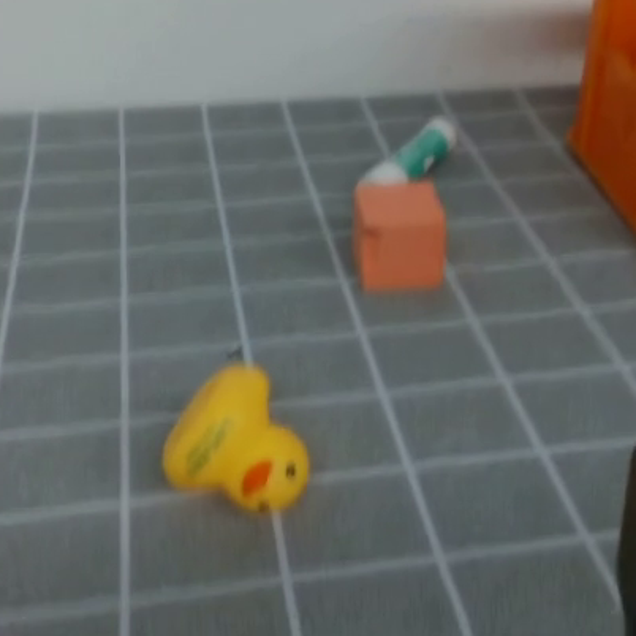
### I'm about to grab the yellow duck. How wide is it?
Approximately 4.5 cm

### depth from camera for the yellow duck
Approximately 31.2 cm

